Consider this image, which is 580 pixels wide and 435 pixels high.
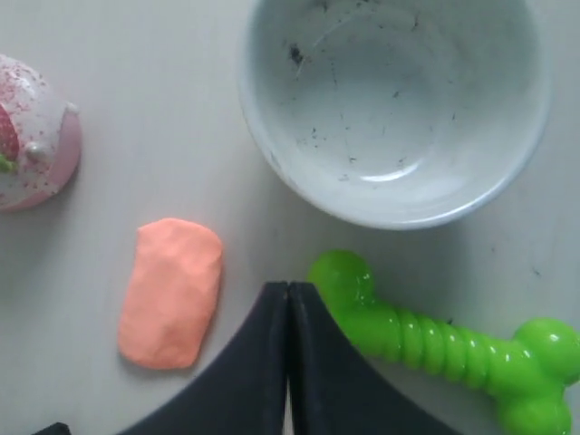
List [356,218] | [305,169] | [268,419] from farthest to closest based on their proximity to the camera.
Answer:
[305,169]
[356,218]
[268,419]

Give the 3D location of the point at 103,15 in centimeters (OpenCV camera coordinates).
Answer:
(-9.3, -9.2, 22.7)

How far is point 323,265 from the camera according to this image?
20.2 cm

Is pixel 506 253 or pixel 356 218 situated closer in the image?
pixel 356 218

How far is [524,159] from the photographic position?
17.6 cm

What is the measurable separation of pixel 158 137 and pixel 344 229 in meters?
0.104

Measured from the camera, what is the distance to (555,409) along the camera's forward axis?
19.3 cm

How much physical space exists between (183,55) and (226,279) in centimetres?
11.5

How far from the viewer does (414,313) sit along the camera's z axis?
221mm

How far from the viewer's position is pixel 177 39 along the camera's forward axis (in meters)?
0.228

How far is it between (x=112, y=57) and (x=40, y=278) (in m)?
0.113

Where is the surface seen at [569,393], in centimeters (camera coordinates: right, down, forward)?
(14.0, 9.8, 22.4)

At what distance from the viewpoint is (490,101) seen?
20.2cm

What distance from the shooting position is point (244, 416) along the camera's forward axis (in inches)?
2.41

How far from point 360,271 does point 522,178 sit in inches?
4.03

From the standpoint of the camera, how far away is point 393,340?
19.5 cm

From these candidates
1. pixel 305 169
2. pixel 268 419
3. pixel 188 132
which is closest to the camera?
pixel 268 419

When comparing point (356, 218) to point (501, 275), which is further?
point (501, 275)

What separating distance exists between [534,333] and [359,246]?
0.286 ft

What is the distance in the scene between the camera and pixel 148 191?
0.220m

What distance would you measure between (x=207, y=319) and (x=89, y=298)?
0.189 feet

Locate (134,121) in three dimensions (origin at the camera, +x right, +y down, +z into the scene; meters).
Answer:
(-0.076, -0.037, 0.223)

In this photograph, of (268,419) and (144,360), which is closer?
(268,419)
